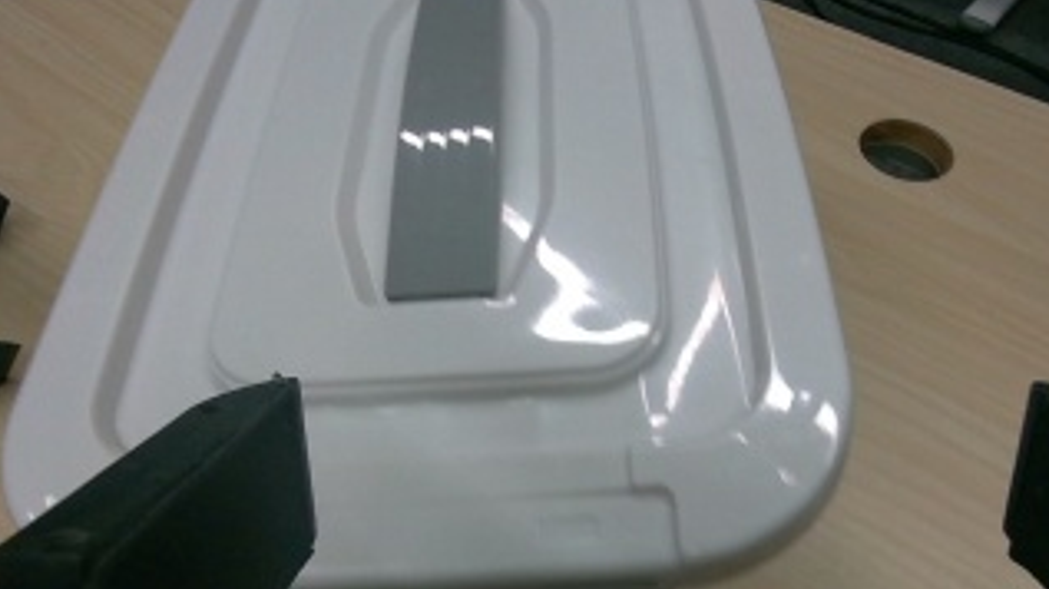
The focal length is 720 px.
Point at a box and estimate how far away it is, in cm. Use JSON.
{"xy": [306, 269], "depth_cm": 16.7}
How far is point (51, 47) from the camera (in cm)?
42.8
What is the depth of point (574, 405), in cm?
14.8
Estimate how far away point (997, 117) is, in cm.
40.0
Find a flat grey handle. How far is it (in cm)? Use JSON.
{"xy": [451, 140], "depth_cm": 18.8}
